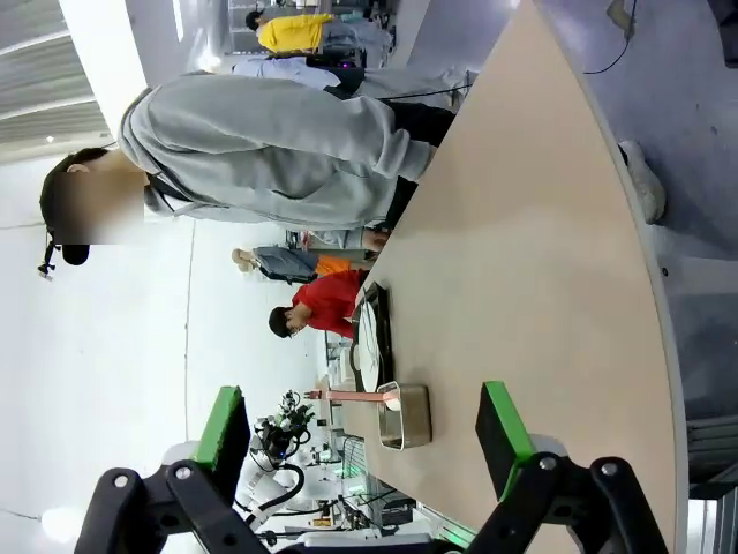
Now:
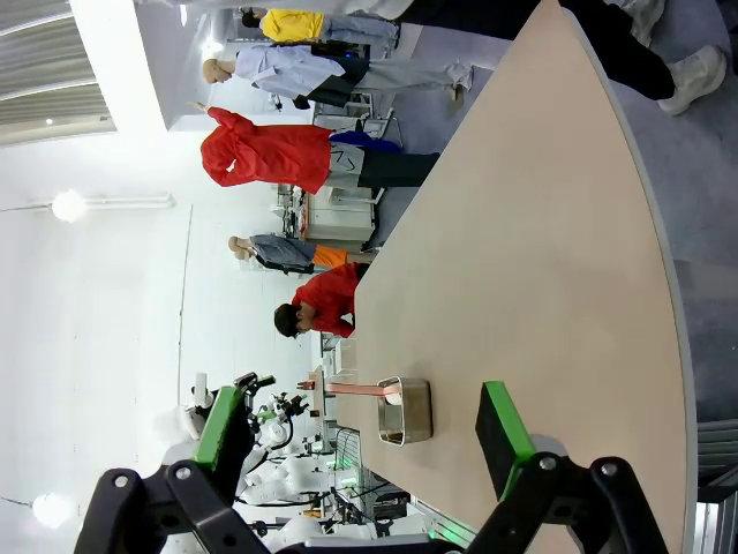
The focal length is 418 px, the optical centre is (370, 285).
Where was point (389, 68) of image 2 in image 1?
[385, 77]
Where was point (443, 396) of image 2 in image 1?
[441, 400]
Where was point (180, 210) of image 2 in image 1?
[183, 225]
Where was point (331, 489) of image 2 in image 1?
[339, 497]
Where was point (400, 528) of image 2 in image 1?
[404, 531]
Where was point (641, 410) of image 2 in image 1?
[629, 407]
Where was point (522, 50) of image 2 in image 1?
[505, 53]
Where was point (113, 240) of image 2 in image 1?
[117, 256]
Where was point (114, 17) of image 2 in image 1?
[110, 34]
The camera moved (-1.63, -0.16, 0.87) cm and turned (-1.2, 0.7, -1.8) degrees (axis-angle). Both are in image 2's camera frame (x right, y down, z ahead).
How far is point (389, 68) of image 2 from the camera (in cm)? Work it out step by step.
Same point in image 1: (385, 77)
Lens distortion: too large to triangulate
Estimated depth ≈ 228.6 cm
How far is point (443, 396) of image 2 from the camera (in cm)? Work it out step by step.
Same point in image 1: (441, 400)
Lens distortion: small
Corrected for the turn = (441, 400) rotated by (1.2, -0.7, 1.8) degrees = (432, 392)
Parallax in x = 432 - 443 = -11 px
Pixels from centre = 432 - 370 = 62 px
Depth = (focal length × move right - pixels from centre × move ahead) / parallax = (418 × (-1.63) - 62 × 0.87) / (-11) = (-681.34 - 53.94) / (-11) = -735.28 / (-11) = 66.8 cm
